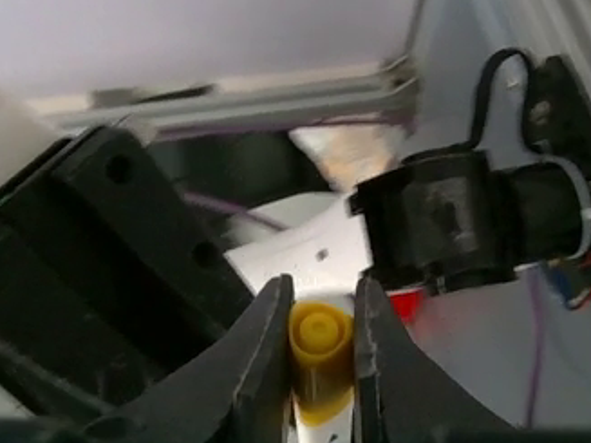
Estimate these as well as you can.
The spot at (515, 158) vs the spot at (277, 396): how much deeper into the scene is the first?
Roughly 45.0 centimeters.
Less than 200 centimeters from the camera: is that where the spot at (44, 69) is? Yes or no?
Yes.
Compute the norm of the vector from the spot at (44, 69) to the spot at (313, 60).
It comes to 26.8 centimeters.
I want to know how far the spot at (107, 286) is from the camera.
19.9 centimeters or so.
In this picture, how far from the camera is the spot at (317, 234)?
Its depth is about 44.9 centimeters.
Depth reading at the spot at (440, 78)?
Around 69.5 centimeters.
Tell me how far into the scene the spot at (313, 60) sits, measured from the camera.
Roughly 76.1 centimeters from the viewpoint.
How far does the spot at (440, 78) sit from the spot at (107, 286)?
It's about 55.7 centimeters.
